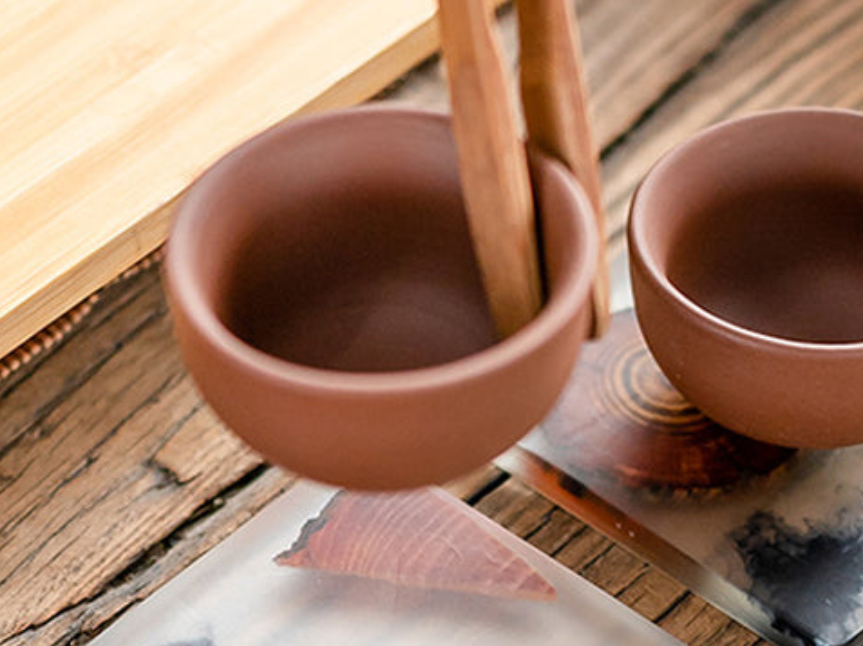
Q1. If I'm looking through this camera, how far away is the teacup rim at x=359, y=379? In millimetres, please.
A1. 472

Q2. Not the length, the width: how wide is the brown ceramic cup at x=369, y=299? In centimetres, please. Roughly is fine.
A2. 6

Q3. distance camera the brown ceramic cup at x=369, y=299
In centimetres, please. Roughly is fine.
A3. 53

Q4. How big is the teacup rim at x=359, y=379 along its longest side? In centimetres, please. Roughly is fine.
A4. 6

